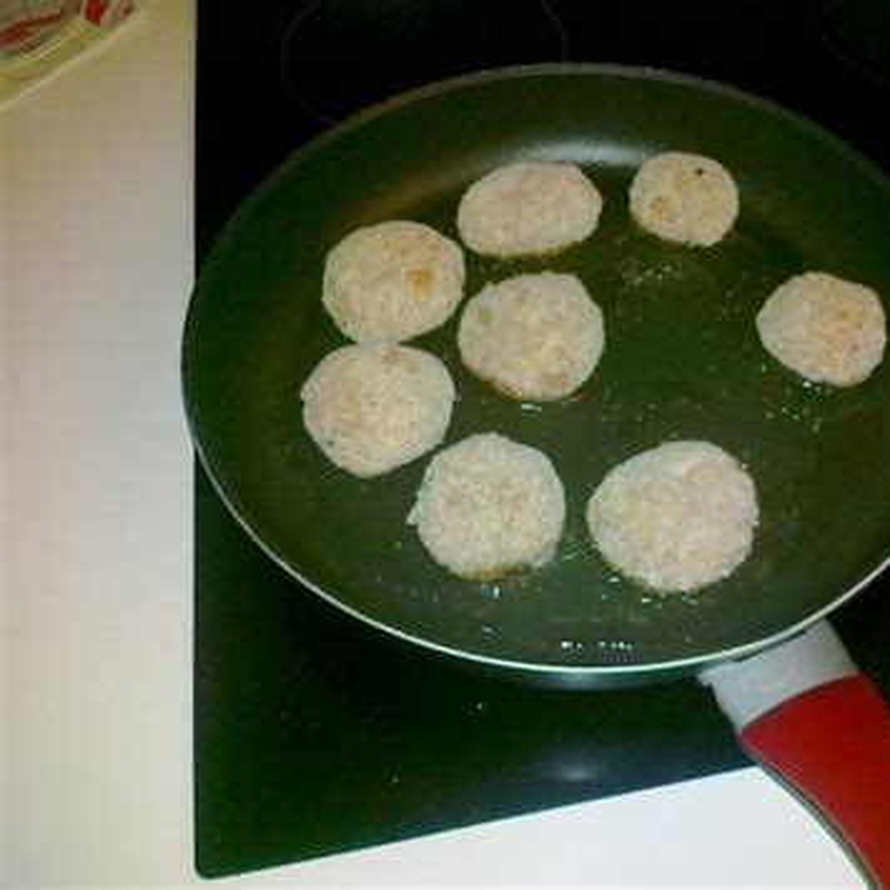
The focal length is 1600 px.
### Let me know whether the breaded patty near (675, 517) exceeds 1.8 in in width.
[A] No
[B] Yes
B

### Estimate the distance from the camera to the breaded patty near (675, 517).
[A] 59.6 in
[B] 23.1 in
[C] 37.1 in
B

